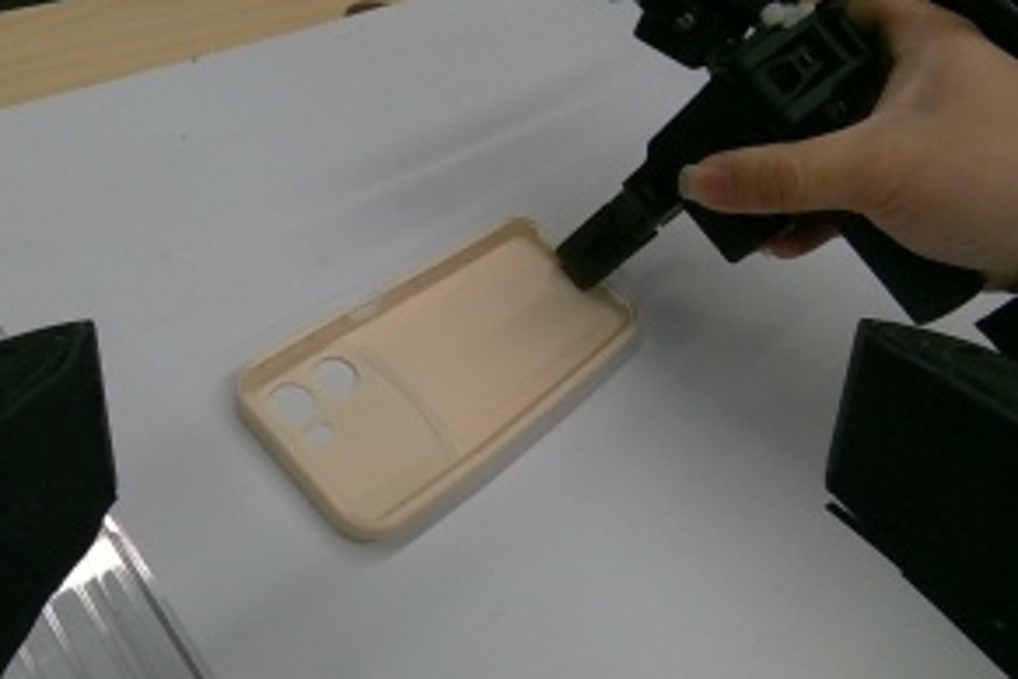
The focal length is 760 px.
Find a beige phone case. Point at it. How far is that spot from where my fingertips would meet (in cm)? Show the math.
Where the fingertips would meet: at (489, 363), depth ~ 11.2 cm
Beige phone case: at (400, 400), depth ~ 29.5 cm
Forward = object depth - fingertip depth = 29.5 - 11.2 = 18.3 cm
Right of the fingertips ~ -1.8 cm
Down from the fingertips ~ 1.8 cm
Total distance = sqrt(forward**2 + right**2 + down**2) = sqrt(18.3**2 + (-1.8)**2 + 1.8**2) = 18.5 cm
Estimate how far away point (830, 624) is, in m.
0.282
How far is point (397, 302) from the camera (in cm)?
32.2
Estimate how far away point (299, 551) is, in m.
0.250
